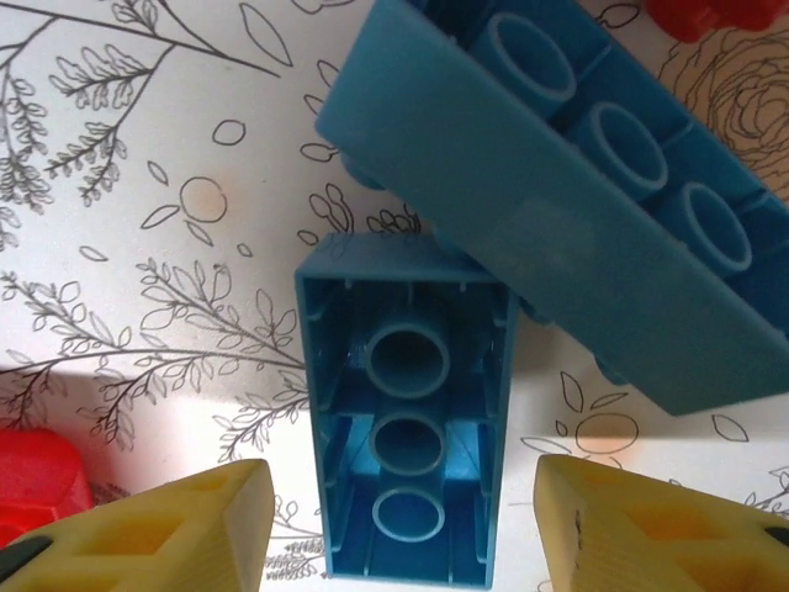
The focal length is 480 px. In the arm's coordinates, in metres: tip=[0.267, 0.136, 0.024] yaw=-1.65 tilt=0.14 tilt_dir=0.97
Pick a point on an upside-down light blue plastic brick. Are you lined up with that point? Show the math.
Upside-down light blue plastic brick: at (407, 458)
Going straight down, the gripper lands at: (404, 479)
Offset right in the picture: about 0.002 m
Offset up in the picture: about 0.011 m
Picture right, in the arm's axes = (cos(yaw), sin(yaw)) = (cos(-1.65), sin(-1.65)) = (-0.079, -0.997)
Picture up, in the arm's axes = (-sin(yaw), cos(yaw)) = (0.997, -0.079)
Move = offset right * picture right + offset up * picture up = 0.002 * (-0.079, -0.997) + 0.011 * (0.997, -0.079) = (0.011, -0.003) m
Goal = tip + move = (0.267, 0.136) + (0.011, -0.003) = (0.278, 0.133) m
Length of the move = sqrt(0.011^2 + (-0.003)^2) = 0.011 m
Lined up (within 0.02 m)? 0.011 < 0.02, so yes
